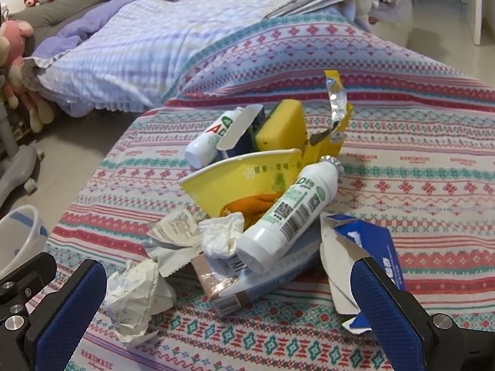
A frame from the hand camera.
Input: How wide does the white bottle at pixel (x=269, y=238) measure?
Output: 31 mm.
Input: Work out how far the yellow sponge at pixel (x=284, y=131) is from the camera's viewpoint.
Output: 298 mm.
